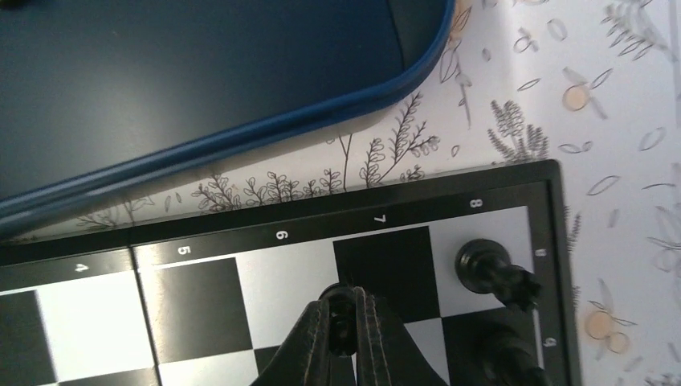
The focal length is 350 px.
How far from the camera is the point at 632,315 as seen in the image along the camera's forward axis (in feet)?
0.44

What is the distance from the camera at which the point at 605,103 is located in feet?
0.42

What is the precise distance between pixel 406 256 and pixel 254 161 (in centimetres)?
6.3

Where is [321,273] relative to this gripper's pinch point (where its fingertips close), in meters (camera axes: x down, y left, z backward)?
(-0.009, 0.009, -0.016)

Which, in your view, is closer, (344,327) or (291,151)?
(344,327)

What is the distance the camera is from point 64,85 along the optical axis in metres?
0.12

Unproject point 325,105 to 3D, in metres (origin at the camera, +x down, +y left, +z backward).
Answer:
(-0.017, 0.003, -0.066)

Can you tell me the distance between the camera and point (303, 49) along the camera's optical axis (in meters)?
0.12

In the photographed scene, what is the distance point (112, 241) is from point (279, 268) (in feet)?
0.18

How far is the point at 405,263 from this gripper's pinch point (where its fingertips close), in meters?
0.03

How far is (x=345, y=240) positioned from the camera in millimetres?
111

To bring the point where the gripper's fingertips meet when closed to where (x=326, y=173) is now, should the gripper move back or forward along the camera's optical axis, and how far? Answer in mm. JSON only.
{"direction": "forward", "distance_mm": 30}

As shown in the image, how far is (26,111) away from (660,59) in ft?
0.75

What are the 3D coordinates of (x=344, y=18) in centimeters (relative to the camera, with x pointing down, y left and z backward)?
(-6.2, -0.1, -11.9)

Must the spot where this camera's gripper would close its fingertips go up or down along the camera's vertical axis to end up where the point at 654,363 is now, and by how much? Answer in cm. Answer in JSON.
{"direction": "down", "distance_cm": 3.3}

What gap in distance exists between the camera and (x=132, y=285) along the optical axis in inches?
4.34

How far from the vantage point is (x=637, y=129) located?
128 millimetres

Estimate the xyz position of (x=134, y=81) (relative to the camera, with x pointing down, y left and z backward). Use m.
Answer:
(-0.040, 0.072, -0.119)

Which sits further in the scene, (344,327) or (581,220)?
(581,220)

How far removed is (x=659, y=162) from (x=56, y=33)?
22.3cm

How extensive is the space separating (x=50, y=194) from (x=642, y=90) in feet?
0.60

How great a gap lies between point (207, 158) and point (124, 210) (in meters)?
0.07

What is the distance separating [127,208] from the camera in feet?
0.41

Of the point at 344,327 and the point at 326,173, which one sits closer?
the point at 344,327

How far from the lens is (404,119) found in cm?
12.5
